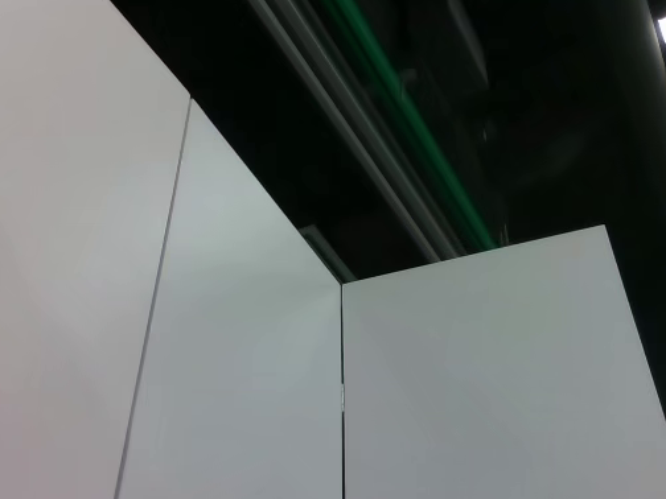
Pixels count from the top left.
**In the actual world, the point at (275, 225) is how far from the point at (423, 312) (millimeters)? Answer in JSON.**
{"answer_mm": 246}

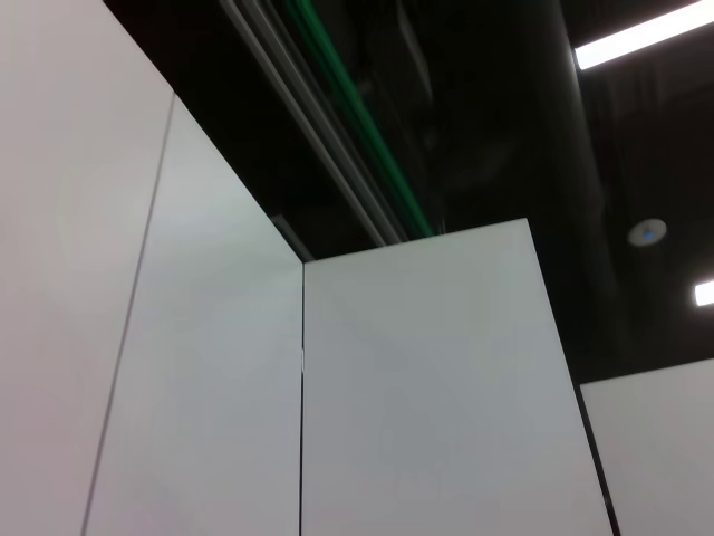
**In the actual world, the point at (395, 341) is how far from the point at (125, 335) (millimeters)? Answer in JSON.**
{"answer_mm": 492}

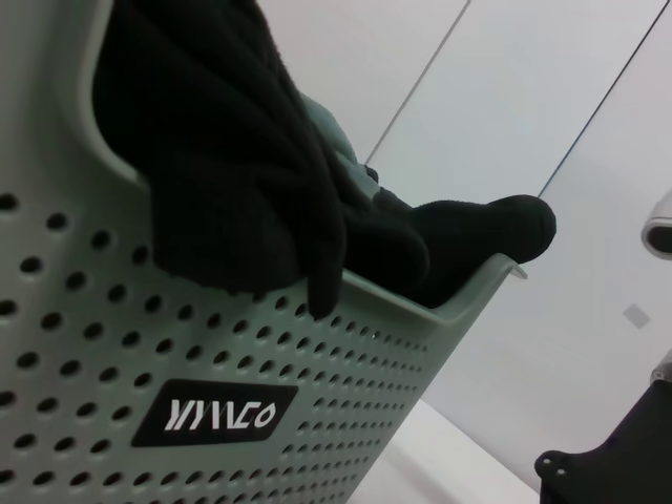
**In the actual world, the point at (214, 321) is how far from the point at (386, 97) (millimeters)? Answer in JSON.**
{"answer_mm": 450}

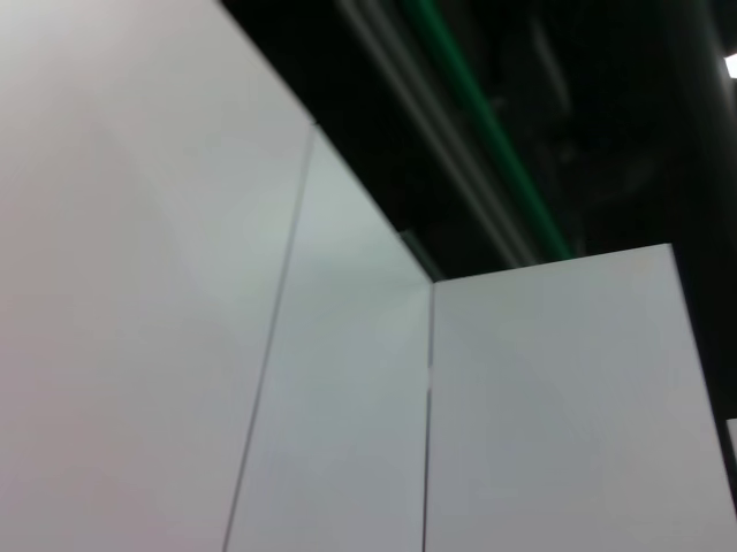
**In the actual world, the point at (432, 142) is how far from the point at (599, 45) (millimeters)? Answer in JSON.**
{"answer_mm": 733}

